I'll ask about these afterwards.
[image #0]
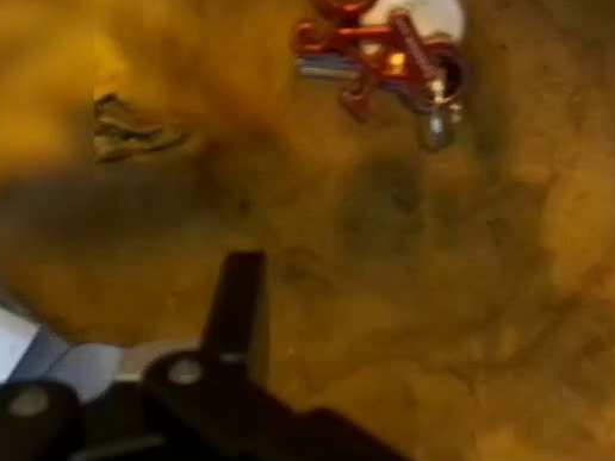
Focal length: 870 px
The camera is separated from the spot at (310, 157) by 0.267 m.
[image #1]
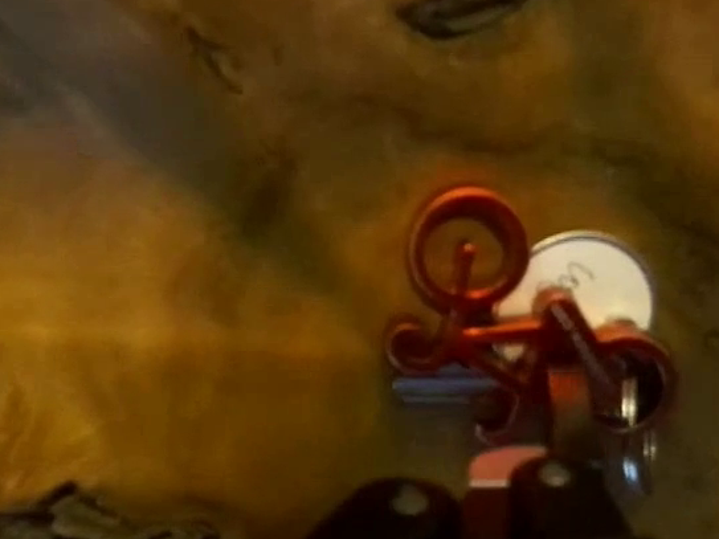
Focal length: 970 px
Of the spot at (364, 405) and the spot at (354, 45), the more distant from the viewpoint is the spot at (364, 405).
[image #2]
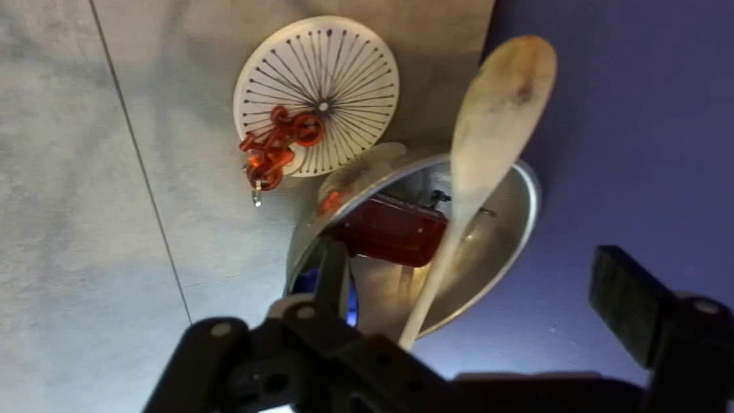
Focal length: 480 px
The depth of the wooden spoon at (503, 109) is 0.259 m.
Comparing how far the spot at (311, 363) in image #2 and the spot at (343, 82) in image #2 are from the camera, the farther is the spot at (343, 82) in image #2.
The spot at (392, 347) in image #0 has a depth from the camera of 0.294 m.
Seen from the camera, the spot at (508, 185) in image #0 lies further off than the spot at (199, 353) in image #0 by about 0.155 m.
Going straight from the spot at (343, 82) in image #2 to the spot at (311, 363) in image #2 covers 0.224 m.
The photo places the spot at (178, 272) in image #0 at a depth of 0.259 m.
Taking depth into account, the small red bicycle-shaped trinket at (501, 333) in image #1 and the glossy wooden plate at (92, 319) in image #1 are 0.067 m apart.
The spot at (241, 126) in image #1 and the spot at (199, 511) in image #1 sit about 0.059 m from each other.
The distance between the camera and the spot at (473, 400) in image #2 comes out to 0.077 m.
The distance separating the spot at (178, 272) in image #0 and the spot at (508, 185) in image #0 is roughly 0.108 m.
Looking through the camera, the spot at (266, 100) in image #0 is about 0.254 m away.
